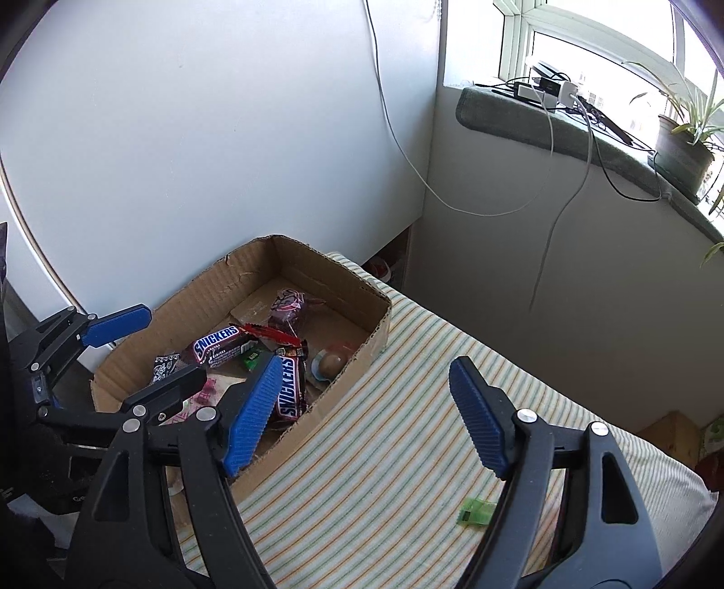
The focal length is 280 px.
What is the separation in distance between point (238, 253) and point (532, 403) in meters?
0.331

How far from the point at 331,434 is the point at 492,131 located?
51.7cm

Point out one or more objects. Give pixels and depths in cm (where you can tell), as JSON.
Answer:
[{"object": "striped cloth", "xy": [407, 431], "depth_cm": 20.7}, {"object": "window sill", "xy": [498, 113]}]

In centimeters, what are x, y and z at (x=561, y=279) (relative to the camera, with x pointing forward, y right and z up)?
(45.9, 39.9, 1.3)

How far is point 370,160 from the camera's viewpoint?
392 mm

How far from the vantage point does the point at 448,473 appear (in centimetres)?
17.9

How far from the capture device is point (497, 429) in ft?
0.223

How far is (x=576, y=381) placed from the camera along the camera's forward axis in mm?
527

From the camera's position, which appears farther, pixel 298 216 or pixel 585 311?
pixel 585 311

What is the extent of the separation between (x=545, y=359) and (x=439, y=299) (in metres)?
0.334

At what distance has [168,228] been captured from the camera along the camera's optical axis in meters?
0.205

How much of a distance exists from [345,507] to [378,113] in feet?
1.508

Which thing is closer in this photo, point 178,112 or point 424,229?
point 178,112

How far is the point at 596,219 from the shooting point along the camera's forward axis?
35.0 cm

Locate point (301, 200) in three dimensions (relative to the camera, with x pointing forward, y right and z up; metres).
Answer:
(0.328, -0.077, 0.106)

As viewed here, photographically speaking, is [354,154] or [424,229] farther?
[424,229]

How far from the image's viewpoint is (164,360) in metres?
0.194

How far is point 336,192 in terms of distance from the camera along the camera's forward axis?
14.61 inches
